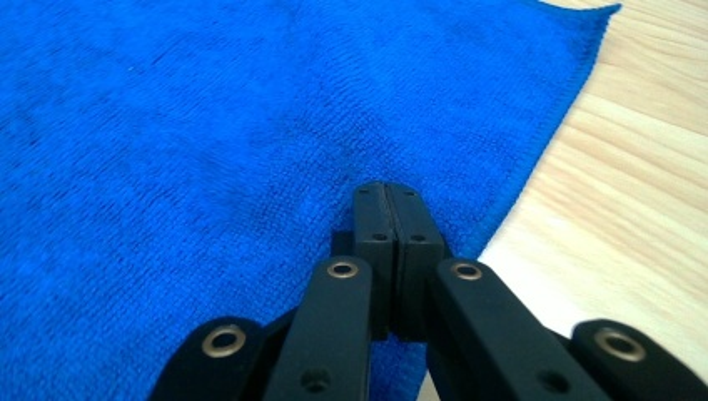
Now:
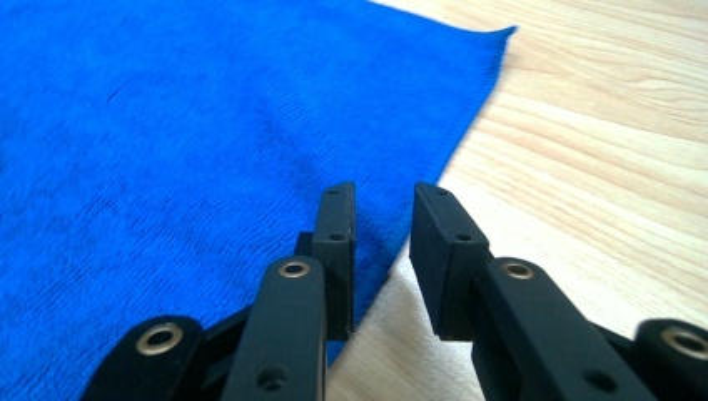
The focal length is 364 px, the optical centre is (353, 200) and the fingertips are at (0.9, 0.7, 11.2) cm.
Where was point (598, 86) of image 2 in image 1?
[668, 83]
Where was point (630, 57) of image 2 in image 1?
[701, 51]
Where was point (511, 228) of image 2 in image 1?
[568, 247]
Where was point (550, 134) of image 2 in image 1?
[613, 138]
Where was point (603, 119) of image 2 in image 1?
[673, 124]
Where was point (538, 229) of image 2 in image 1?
[598, 251]
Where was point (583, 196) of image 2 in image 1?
[649, 214]
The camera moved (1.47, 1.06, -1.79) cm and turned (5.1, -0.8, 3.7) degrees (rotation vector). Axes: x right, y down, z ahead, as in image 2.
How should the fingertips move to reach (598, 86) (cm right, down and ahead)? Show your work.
Same point in image 1: (668, 83)
Lens distortion: small
Without the rotation = (668, 83) rotated by (-5.1, 0.8, -3.7) degrees = (661, 97)
Shift in x = 661 − 598 = 63 px
Pixels from centre = 661 − 353 = 308 px
Depth = (focal length × move right − pixels from centre × move ahead) / shift = (364 × 1.47 − 308 × (-1.79)) / 63 = (535.08 − (-551.32)) / 63 = 1086.4 / 63 = 17.2 cm
Right of the camera ≈ 11.7 cm
Down from the camera ≈ -5.5 cm
From the fingertips = (right, down, depth) − fingertips = (11.7, -5.5, 17.2) − (0.9, 0.7, 11.2) = (10.8, -6.2, 6.0) cm
Would the fingertips close on that exact spot? no
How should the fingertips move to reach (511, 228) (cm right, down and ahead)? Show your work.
Same point in image 1: (568, 247)
Lens distortion: small
Without the rotation = (568, 247) rotated by (-5.1, 0.8, -3.7) degrees = (582, 266)
Shift in x = 582 − 511 = 71 px
Pixels from centre = 582 − 353 = 229 px
Depth = (focal length × move right − pixels from centre × move ahead) / shift = (364 × 1.47 − 229 × (-1.79)) / 71 = (535.08 − (-409.91)) / 71 = 944.99 / 71 = 13.3 cm
Right of the camera = (x − centre x) × depth / focal length = (511 − 353) × 13.3 / 364 = 5.8 cm
Down from the camera = (y − centre y) × depth / focal length = (228 − 200) × 13.3 / 364 = 1.0 cm
From the fingertips = (right, down, depth) − fingertips = (5.8, 1.0, 13.3) − (0.9, 0.7, 11.2) = (4.9, 0.3, 2.1) cm
Would the fingertips close on that exact spot? no
